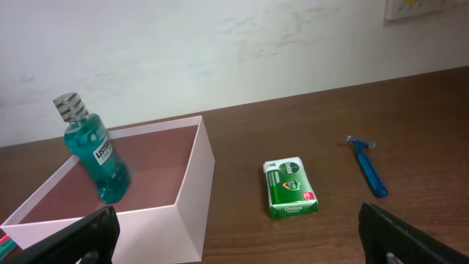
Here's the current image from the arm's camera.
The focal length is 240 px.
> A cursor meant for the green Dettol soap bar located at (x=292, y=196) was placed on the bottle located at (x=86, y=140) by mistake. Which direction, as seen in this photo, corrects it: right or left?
right
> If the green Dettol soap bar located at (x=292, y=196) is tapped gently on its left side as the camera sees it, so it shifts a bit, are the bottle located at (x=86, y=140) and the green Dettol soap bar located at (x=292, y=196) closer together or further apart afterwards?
further apart
